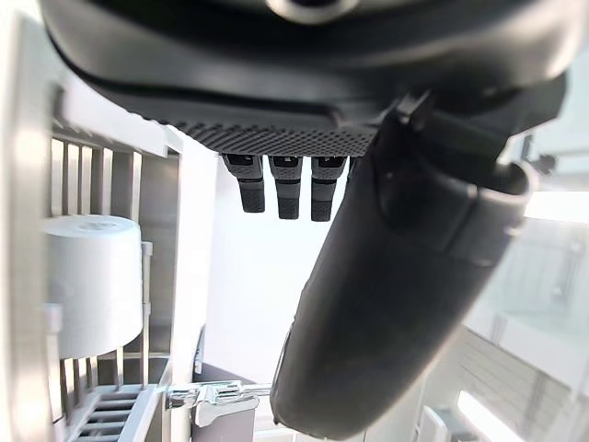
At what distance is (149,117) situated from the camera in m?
0.058

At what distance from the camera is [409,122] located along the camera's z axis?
5.0 centimetres

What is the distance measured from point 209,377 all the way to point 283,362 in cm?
97.3

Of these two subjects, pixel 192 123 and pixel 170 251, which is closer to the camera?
pixel 192 123

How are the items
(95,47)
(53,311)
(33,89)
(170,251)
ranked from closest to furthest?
(95,47), (33,89), (53,311), (170,251)

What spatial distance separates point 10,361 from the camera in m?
0.132

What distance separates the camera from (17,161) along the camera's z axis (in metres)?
0.126

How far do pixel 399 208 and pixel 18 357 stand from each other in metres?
0.200

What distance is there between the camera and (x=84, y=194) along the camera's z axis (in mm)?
303

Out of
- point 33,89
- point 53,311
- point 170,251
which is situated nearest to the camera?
point 33,89

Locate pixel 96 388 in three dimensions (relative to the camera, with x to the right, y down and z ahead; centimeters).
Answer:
(-29.6, 21.7, 38.3)

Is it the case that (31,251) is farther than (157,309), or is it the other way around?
(157,309)

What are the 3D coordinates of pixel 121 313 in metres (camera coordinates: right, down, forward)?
(-0.188, 0.080, 0.277)

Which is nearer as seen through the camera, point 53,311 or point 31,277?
point 31,277

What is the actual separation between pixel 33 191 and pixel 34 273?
0.045 m

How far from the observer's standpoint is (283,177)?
0.139 meters

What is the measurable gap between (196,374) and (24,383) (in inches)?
35.00

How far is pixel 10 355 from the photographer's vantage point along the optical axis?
132mm

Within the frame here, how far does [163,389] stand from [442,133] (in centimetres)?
59.3

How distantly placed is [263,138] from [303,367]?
0.062m

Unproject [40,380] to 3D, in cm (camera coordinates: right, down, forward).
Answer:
(-15.5, 8.6, 15.6)

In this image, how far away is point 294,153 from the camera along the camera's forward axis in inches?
3.36

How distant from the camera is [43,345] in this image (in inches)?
6.21
